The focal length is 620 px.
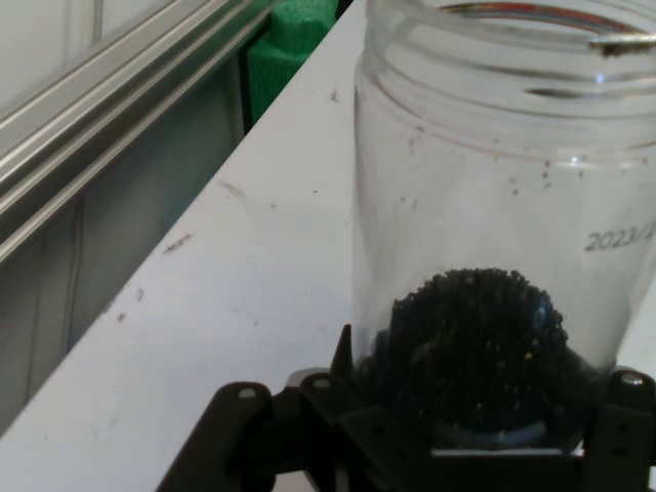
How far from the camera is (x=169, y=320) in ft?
0.978

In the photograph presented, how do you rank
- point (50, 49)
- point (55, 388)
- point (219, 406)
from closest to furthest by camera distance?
1. point (219, 406)
2. point (55, 388)
3. point (50, 49)

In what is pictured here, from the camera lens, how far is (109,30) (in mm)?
559

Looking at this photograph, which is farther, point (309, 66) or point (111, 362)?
point (309, 66)

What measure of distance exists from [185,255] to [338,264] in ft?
0.270

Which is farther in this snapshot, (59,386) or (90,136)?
(90,136)

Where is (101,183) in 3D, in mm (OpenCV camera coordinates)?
(-217, -59, 599)

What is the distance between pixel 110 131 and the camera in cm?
48.7

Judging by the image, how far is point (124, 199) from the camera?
0.645 meters

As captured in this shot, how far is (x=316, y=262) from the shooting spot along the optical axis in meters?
0.329

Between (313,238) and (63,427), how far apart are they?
15.4cm

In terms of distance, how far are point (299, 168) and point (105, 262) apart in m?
0.333

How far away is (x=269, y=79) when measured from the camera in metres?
0.726

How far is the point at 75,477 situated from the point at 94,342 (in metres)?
0.066

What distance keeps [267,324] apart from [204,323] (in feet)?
0.098

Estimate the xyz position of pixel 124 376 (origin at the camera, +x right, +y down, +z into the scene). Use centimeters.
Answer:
(-9.0, 5.8, 27.4)

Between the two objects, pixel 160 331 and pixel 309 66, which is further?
pixel 309 66

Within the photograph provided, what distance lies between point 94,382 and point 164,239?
95mm

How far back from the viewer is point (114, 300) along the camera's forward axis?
0.308 metres

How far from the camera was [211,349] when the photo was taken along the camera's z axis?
28.6 cm

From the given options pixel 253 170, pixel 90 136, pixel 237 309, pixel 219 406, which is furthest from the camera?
pixel 90 136

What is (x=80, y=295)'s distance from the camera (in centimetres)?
61.4

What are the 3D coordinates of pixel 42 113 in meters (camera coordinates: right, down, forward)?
(-0.207, -0.096, 0.454)
